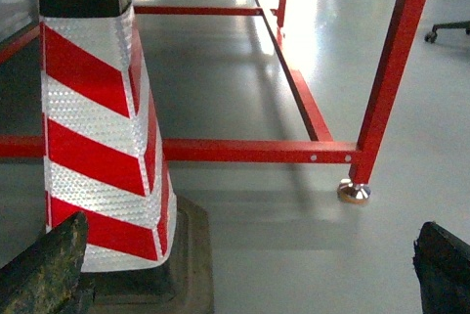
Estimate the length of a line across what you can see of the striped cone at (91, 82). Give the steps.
Real size ≈ 15.9 cm
Edges: (42, 85), (148, 79)
Size in the image = sqrt((148 - 42)^2 + (85 - 79)^2) = 106 px
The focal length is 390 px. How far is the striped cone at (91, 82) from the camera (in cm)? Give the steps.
Distance from the camera = focal length * real size / size in the image = 390 * 15.9 / 106 = 58.5 cm
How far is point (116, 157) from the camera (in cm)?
58.3
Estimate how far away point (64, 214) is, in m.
0.62
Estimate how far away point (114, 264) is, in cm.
66.6
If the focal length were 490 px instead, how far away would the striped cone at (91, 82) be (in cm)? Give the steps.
Distance from the camera = focal length * real size / size in the image = 490 * 15.9 / 106 = 73.5 cm
